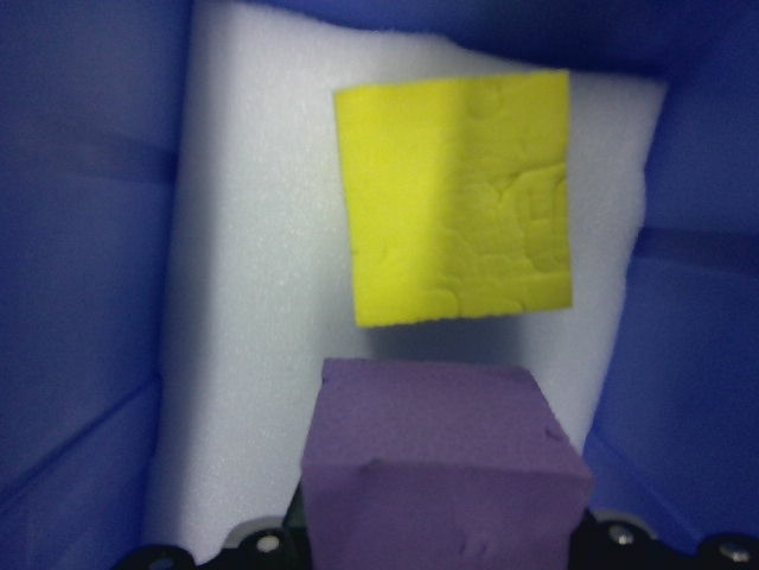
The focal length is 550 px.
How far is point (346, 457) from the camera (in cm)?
12.7
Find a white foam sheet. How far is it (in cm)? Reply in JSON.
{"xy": [259, 302], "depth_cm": 20.8}
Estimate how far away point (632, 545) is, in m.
0.11
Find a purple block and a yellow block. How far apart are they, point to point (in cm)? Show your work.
Purple block: at (441, 466), depth ≈ 12.6 cm
Yellow block: at (454, 163), depth ≈ 14.2 cm
Offset across the image ≈ 7.3 cm
Depth offset = 14.2 - 12.6 = 1.6 cm
Total distance = sqrt(offset across the image^2 + depth offset^2) = sqrt(7.3^2 + 1.6^2) = 7.5 cm
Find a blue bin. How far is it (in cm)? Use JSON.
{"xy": [93, 68], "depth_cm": 13.8}
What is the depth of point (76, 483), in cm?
15.8
